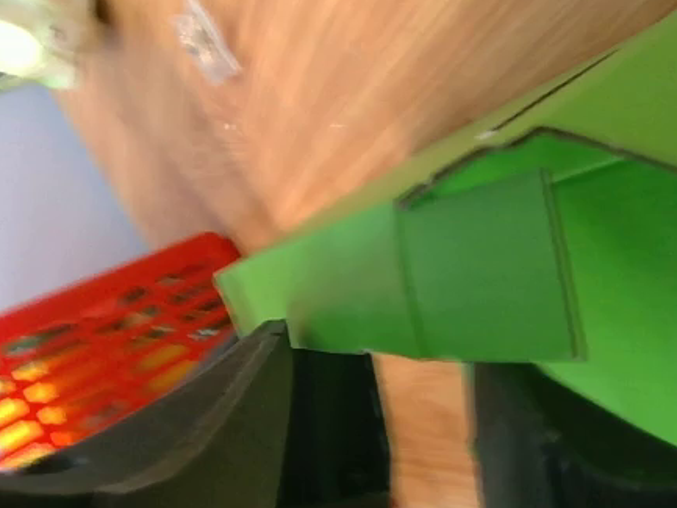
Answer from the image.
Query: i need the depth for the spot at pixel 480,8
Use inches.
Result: 7 inches
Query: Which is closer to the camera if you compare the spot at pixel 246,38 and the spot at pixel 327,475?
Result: the spot at pixel 327,475
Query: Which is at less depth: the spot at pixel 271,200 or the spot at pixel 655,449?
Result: the spot at pixel 655,449
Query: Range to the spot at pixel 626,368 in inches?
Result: 7 inches
